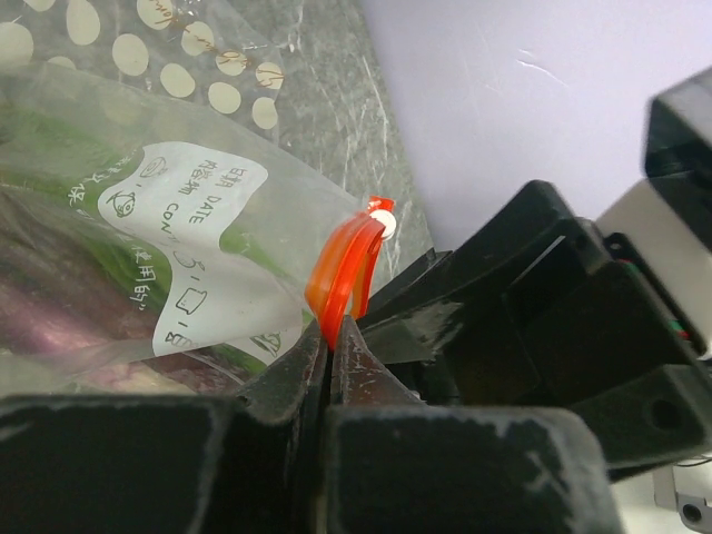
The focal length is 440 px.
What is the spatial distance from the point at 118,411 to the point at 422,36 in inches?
29.02

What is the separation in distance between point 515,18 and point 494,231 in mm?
558

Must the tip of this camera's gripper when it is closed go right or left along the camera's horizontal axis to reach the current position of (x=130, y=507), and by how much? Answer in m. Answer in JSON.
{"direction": "left", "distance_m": 0.017}

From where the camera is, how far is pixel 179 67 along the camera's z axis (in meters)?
0.385

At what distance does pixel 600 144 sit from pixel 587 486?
0.671 metres

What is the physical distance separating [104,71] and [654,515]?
0.996m

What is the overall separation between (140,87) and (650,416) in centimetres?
39.6

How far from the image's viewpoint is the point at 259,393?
0.084 metres

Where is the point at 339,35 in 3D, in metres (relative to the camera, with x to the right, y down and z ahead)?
(-0.021, -0.321, 0.591)

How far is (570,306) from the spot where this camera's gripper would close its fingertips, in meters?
0.077

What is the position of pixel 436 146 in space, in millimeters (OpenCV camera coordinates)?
(134, -202, 712)

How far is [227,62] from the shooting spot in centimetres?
42.9

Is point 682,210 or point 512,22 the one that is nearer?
point 682,210

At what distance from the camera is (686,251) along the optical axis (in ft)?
0.452

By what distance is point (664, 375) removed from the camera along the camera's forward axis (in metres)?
0.116

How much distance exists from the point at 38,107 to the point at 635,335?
0.366 meters

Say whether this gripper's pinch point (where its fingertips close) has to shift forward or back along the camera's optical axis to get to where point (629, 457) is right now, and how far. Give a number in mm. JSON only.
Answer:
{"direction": "back", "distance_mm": 31}

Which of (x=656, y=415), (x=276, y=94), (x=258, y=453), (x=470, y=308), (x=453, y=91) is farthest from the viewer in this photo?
(x=453, y=91)

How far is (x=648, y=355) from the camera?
132 mm

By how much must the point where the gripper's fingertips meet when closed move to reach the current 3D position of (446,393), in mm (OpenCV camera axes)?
(94, 109, 301)

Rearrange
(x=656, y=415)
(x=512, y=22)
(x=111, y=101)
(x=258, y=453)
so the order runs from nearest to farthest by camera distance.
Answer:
(x=258, y=453) → (x=656, y=415) → (x=111, y=101) → (x=512, y=22)

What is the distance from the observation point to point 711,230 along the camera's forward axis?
5.22 inches

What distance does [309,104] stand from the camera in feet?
1.710

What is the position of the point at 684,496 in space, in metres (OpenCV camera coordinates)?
(0.534, 0.367, 0.698)

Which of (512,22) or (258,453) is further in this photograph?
(512,22)

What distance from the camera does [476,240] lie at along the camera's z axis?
0.560 feet

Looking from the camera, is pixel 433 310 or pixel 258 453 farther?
pixel 433 310
